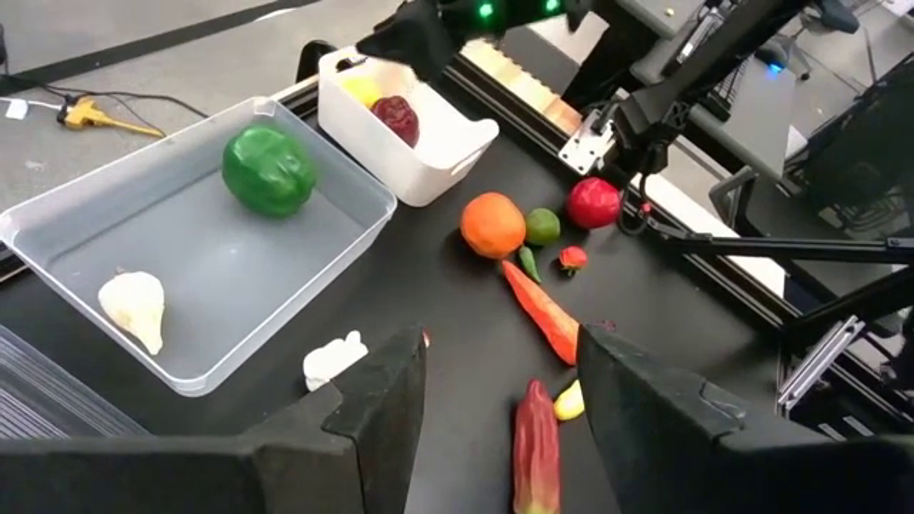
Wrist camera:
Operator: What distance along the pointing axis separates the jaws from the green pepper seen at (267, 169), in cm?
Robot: 33
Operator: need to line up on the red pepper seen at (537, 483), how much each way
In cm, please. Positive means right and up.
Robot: (+6, -26)
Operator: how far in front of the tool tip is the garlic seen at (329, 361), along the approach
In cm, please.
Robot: 23
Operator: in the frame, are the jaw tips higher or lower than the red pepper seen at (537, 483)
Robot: higher
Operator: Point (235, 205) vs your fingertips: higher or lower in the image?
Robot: higher
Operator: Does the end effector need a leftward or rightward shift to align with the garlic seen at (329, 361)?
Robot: left
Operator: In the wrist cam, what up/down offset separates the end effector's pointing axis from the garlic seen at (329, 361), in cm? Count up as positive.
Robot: -15
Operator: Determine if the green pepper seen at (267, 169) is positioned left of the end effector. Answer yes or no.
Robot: yes
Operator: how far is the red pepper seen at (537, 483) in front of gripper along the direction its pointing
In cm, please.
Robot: 21
